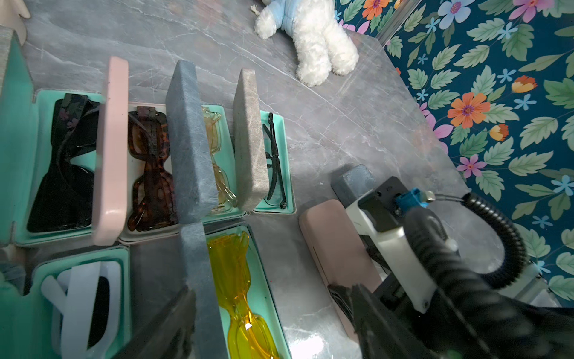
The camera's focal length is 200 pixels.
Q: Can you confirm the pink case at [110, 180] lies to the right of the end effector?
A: No.
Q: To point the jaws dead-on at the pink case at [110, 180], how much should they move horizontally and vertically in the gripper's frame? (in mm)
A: 125mm left; 20mm up.
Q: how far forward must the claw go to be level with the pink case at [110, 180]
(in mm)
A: Approx. 72mm.
